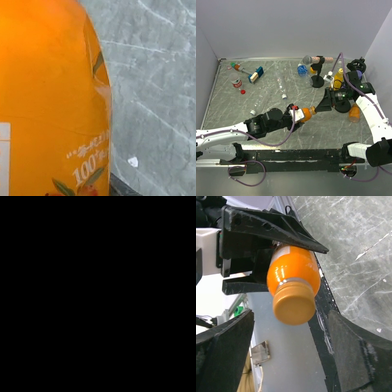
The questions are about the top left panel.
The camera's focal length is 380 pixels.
<question>What is the depth value of the point at (159, 26)?
(A) 26.3 cm
(B) 40.6 cm</question>
<answer>B</answer>
<question>Work out whether the point at (122, 61) or the point at (81, 98) is the more distant one.
(A) the point at (81, 98)
(B) the point at (122, 61)</question>
<answer>B</answer>
<question>What's the camera's distance to the point at (159, 86)?
(A) 22.2 cm
(B) 37.6 cm</question>
<answer>B</answer>
<question>camera to the point at (111, 17) distance pls
(A) 41.1 cm
(B) 23.1 cm
(C) 12.9 cm
(D) 7.2 cm</question>
<answer>A</answer>
<question>Is the point at (154, 47) more distant from the camera than 20 cm?
(A) Yes
(B) No</question>
<answer>A</answer>
<question>What is the true 3D distance from the point at (122, 61) to the point at (159, 86)?
(A) 4.4 cm
(B) 10.0 cm
(C) 6.7 cm</question>
<answer>A</answer>
<question>What is the distance between the camera and the point at (114, 84)?
(A) 74.2 cm
(B) 19.3 cm
(C) 9.8 cm
(D) 37.8 cm</question>
<answer>D</answer>
<question>I'm wondering how far the point at (114, 84) is from the point at (159, 26).
(A) 7.9 cm
(B) 4.3 cm
(C) 14.8 cm
(D) 2.3 cm</question>
<answer>A</answer>
